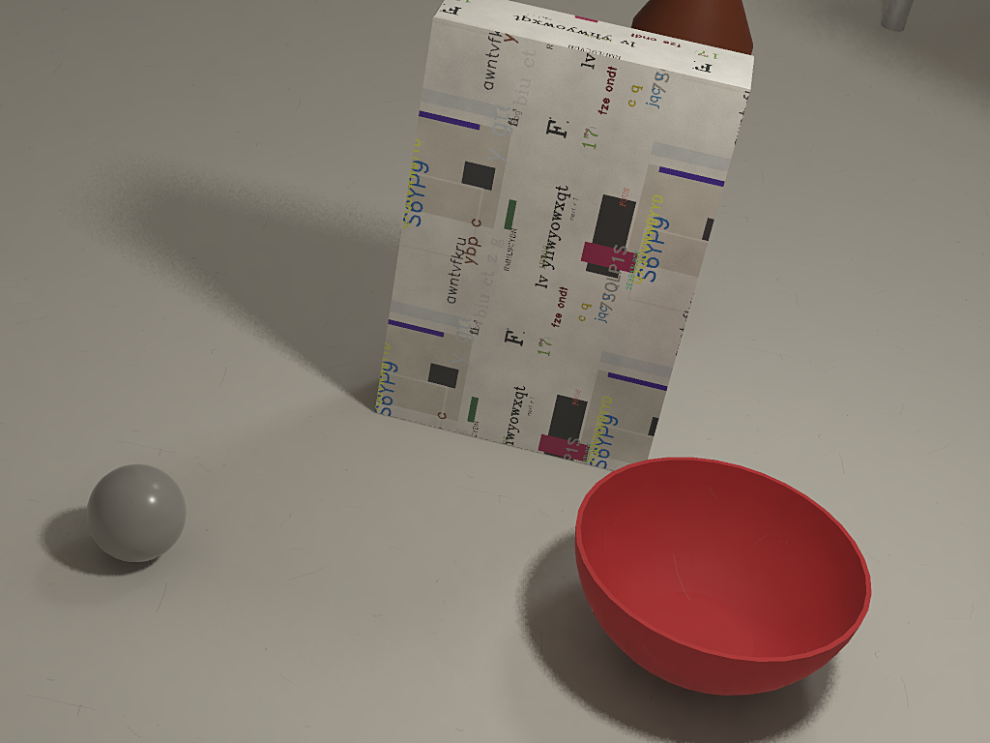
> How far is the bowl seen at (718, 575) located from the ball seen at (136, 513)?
358 mm
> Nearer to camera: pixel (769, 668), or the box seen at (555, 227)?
Pixel (769, 668)
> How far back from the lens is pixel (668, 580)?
960 mm
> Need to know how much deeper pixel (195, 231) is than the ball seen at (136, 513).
348 mm
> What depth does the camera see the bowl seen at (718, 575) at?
966 mm
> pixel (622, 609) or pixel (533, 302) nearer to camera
Pixel (622, 609)
